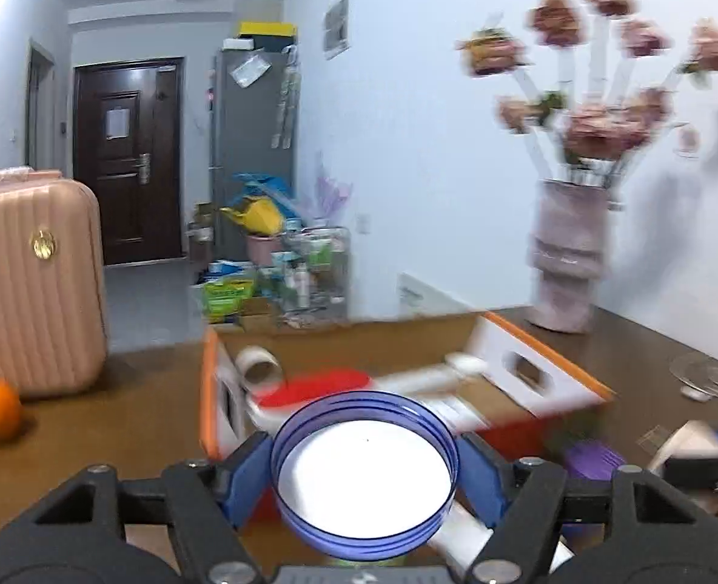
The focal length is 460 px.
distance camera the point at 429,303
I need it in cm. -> 151.6 cm
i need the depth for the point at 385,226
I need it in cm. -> 180.4 cm
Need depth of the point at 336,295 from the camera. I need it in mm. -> 2257 mm
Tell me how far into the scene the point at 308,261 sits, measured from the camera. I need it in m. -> 2.110 m
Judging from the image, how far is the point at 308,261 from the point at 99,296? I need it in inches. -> 65.0 in
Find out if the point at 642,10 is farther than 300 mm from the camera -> yes
